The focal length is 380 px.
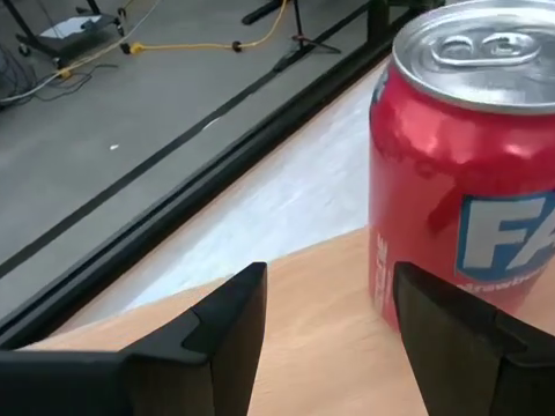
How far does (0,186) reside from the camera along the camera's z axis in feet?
6.30

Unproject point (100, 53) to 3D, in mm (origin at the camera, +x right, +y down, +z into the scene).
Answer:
(-1265, -1103, 2725)

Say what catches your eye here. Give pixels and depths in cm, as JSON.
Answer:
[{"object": "red can", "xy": [510, 173], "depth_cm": 8.3}]

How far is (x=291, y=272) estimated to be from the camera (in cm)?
19.5

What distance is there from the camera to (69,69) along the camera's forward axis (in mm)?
2565

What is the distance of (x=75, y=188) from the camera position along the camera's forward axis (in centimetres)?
181.2

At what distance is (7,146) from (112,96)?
2.086 ft

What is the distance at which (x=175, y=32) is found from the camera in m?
2.73

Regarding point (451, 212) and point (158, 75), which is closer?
point (451, 212)

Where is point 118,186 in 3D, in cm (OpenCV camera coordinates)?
(-72.7, -9.7, 174.7)

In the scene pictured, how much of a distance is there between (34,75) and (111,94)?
0.73 m

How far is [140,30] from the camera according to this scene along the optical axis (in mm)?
2864

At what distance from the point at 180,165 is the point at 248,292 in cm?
176.2

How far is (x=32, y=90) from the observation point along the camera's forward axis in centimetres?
248.4

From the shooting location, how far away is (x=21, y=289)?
1452 mm

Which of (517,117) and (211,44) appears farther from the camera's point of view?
(211,44)

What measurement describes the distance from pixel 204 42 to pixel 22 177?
139.4cm

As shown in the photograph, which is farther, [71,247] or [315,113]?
[71,247]
